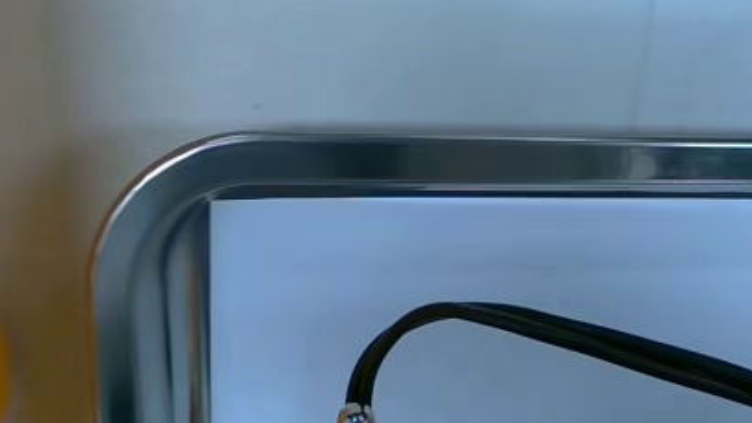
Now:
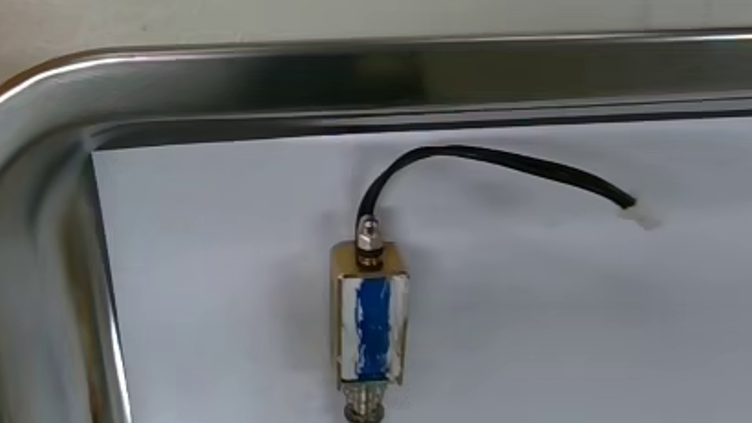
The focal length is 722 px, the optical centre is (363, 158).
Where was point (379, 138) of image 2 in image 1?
[427, 201]
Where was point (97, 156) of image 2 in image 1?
[214, 204]
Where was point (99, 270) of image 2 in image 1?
[203, 293]
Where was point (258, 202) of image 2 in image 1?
[330, 246]
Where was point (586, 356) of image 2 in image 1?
[575, 381]
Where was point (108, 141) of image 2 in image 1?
[223, 195]
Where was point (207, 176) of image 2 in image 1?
[293, 224]
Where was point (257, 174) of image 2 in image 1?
[331, 224]
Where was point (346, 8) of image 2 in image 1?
[408, 101]
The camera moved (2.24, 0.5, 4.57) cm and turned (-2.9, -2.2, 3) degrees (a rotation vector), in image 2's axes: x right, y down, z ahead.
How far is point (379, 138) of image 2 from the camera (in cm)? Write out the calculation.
Same point in image 1: (427, 201)
Lens distortion: small
Without the rotation = (427, 201) rotated by (2.9, 2.2, -3) degrees = (456, 160)
Disparity in x = 456 − 379 = 77 px
Pixels from centre = 456 − 363 = 93 px
Depth = (focal length × move right − pixels from centre × move ahead) / disparity = (722 × 2.24 − 93 × 4.57) / 77 = (1617.28 − 425.01) / 77 = 1192.27 / 77 = 15.5 cm
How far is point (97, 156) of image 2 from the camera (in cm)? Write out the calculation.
Same point in image 1: (214, 204)
Lens distortion: small
Without the rotation = (214, 204) rotated by (2.9, 2.2, -3) degrees = (245, 174)
Disparity in x = 245 − 97 = 148 px
Pixels from centre = 245 − 363 = -118 px
Depth = (focal length × move right − pixels from centre × move ahead) / disparity = (722 × 2.24 − (-118) × 4.57) / 148 = (1617.28 − (-539.26)) / 148 = 2156.54 / 148 = 14.6 cm
